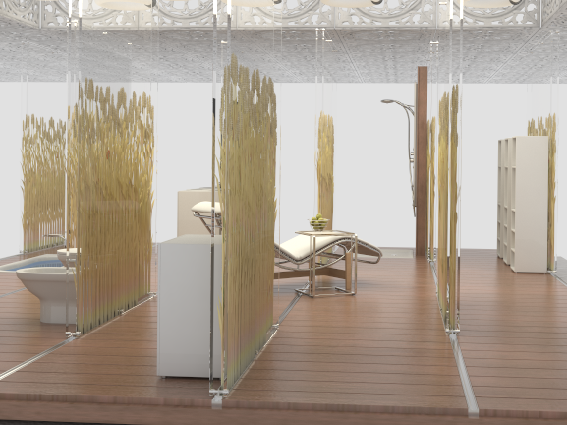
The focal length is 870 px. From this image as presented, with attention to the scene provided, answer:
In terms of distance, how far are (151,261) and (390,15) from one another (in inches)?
186

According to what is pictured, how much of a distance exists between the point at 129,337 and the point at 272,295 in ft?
3.23

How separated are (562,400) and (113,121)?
371 centimetres

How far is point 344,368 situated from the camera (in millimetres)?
5015

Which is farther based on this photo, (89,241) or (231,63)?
(89,241)

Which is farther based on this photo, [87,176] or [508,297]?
[508,297]

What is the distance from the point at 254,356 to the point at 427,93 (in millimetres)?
6677

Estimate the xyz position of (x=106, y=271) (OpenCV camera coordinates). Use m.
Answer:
(-1.26, 0.41, 6.34)

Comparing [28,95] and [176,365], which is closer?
[176,365]

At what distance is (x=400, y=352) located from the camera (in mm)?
5422

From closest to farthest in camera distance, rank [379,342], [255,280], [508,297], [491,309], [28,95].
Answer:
[255,280]
[379,342]
[491,309]
[508,297]
[28,95]

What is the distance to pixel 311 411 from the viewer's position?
427 cm

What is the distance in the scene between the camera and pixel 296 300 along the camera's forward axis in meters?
7.48

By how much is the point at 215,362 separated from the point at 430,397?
1095 millimetres

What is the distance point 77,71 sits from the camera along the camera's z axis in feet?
19.2

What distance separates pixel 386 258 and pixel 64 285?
17.0 ft

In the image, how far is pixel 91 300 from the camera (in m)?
6.07

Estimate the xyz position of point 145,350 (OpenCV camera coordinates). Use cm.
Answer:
(-84, 85, 548)

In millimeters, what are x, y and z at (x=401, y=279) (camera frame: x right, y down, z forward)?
(1184, 674, 8738)

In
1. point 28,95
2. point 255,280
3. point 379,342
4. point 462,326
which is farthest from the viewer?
point 28,95

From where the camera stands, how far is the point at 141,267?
719cm

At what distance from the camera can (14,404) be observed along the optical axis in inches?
176

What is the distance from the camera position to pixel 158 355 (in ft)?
15.7
